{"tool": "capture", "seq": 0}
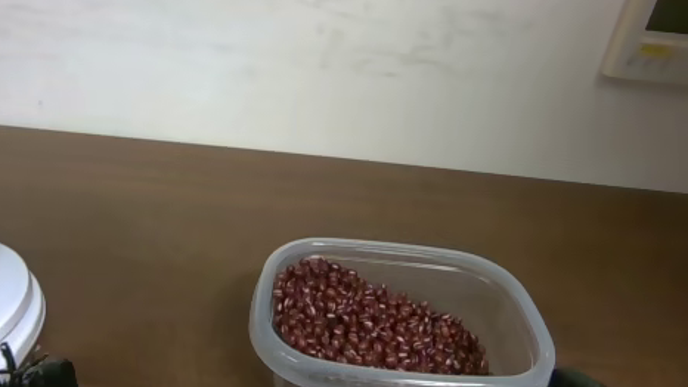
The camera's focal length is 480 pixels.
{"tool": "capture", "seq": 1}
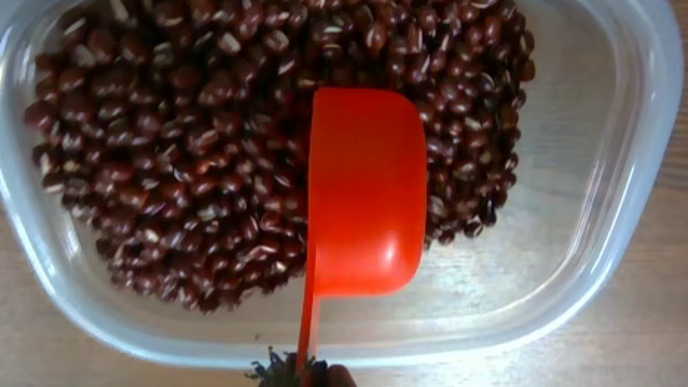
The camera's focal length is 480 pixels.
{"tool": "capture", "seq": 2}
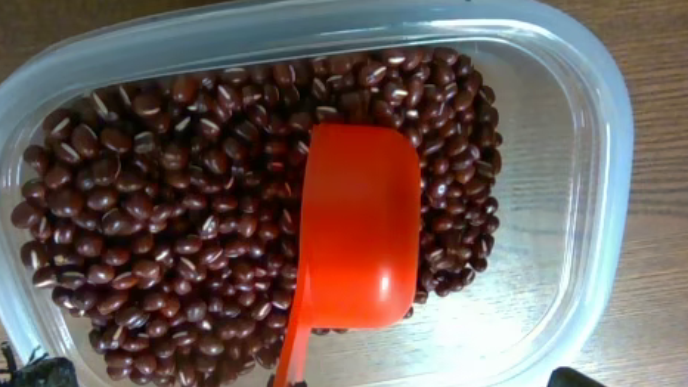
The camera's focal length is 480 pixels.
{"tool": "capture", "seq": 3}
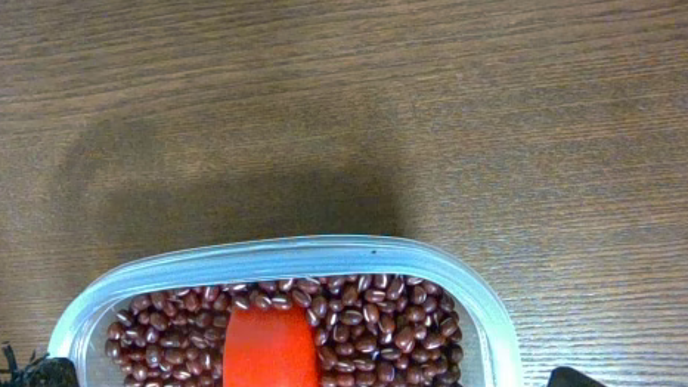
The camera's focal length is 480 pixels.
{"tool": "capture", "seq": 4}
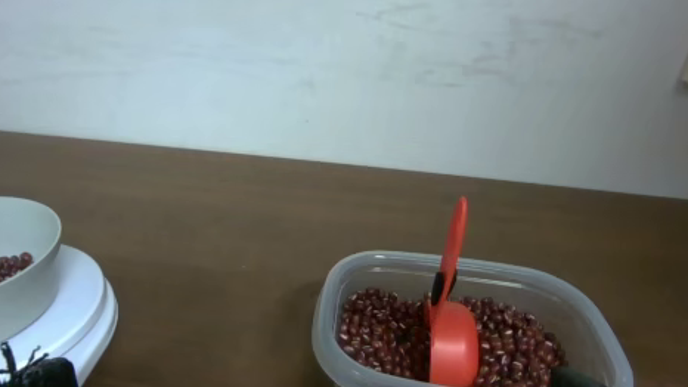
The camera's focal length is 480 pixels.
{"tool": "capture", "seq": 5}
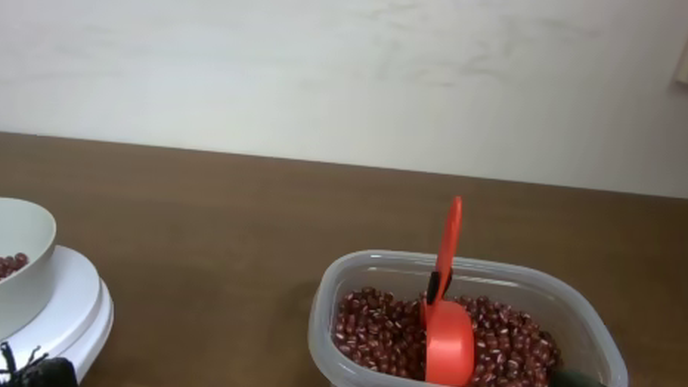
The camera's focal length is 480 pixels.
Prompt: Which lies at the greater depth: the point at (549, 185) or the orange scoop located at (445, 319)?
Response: the point at (549, 185)

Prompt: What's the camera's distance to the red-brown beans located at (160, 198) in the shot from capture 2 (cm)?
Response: 12.2 cm

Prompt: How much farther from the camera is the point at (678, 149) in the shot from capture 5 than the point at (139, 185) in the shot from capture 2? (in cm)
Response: 48.3 cm

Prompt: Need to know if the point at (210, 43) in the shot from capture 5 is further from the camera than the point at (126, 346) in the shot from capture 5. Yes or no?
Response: yes

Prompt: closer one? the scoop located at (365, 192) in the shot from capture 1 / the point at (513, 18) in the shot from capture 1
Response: the scoop located at (365, 192) in the shot from capture 1

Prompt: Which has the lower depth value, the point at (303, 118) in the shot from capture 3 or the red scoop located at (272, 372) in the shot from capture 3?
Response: the red scoop located at (272, 372) in the shot from capture 3

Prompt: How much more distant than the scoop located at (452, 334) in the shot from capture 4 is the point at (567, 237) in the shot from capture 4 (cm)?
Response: 24.3 cm

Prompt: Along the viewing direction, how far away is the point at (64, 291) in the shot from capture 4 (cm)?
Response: 30.1 cm

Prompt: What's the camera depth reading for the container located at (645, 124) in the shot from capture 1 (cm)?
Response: 11.5 cm

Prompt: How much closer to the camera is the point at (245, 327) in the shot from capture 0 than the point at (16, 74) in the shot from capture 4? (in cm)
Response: 28.1 cm

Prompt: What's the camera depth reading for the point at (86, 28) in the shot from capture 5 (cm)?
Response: 58.1 cm

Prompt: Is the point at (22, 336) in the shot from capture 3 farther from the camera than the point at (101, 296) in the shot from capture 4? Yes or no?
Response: no

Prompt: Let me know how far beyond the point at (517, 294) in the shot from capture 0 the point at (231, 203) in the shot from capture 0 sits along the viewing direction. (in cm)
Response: 20.1 cm

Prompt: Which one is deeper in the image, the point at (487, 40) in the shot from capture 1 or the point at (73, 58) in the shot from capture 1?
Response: the point at (487, 40) in the shot from capture 1

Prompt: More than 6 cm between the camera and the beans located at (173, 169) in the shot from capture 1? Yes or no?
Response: yes

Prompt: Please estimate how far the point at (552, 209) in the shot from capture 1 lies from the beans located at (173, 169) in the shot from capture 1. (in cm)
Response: 16.2 cm

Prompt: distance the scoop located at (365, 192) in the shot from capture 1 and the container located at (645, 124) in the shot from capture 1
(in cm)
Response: 6.7 cm

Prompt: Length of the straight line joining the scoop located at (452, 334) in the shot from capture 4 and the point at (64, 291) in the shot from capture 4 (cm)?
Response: 24.7 cm

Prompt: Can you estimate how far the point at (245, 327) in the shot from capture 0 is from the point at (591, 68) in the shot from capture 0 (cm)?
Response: 51.0 cm

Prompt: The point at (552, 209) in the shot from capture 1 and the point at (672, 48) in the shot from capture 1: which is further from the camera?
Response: the point at (552, 209) in the shot from capture 1

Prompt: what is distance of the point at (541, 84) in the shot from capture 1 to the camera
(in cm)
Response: 18.5 cm

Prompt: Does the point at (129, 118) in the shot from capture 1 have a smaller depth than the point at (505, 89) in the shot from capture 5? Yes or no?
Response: yes

